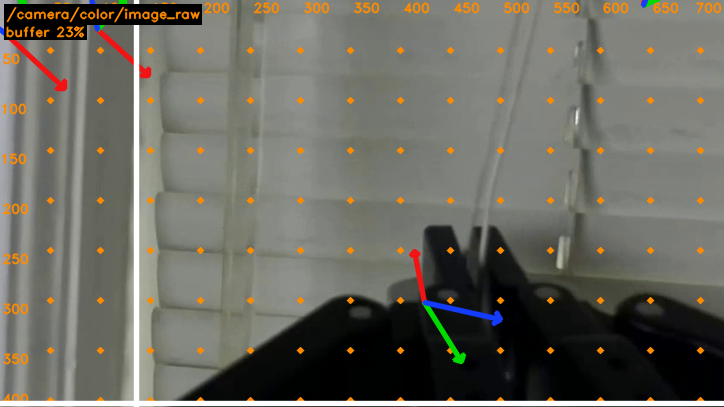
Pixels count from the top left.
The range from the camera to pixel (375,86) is 192 mm.
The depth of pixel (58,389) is 192 mm.
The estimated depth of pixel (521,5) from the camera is 186 mm.
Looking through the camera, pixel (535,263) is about 191 mm away.
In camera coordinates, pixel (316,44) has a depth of 194 mm.
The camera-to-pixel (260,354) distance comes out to 108 mm.
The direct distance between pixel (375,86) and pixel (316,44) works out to 23 mm.
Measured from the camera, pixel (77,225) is 187 mm away.
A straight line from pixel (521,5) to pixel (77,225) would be 149 mm long.
